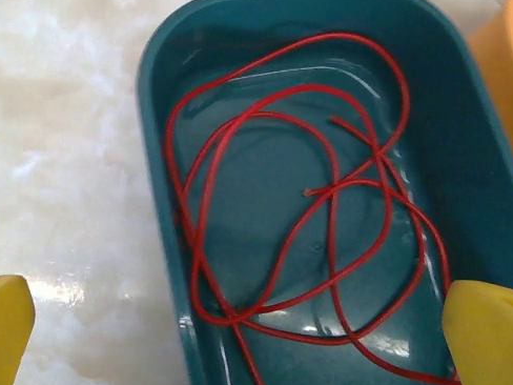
<question>How far ahead of the fingertips, along the gripper's axis, is the dark teal tray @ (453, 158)?</question>
<answer>13.0 cm.</answer>
<question>In order to align with the dark teal tray, should the arm translate left or right?</question>
<answer>Right.</answer>
